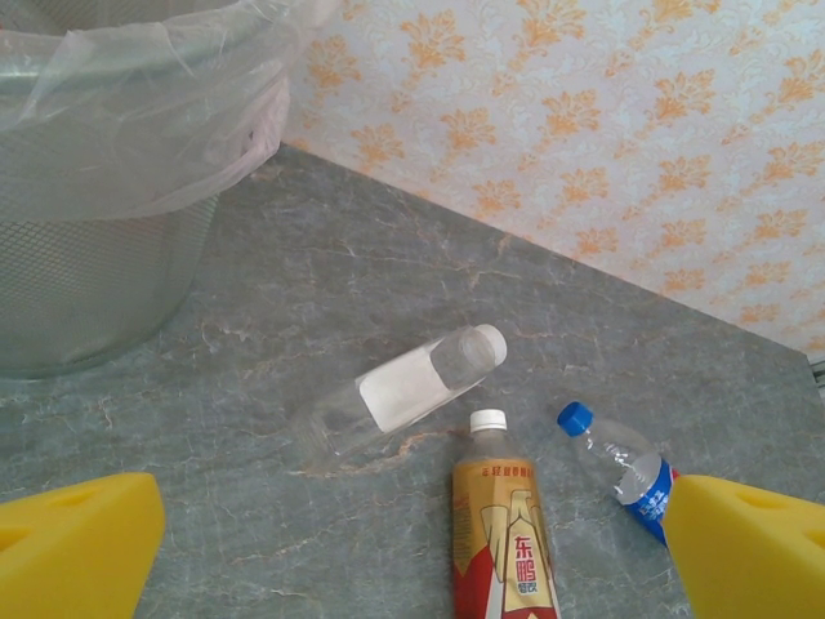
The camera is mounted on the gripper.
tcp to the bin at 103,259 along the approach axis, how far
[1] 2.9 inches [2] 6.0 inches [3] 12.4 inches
2
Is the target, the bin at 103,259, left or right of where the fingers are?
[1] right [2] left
2
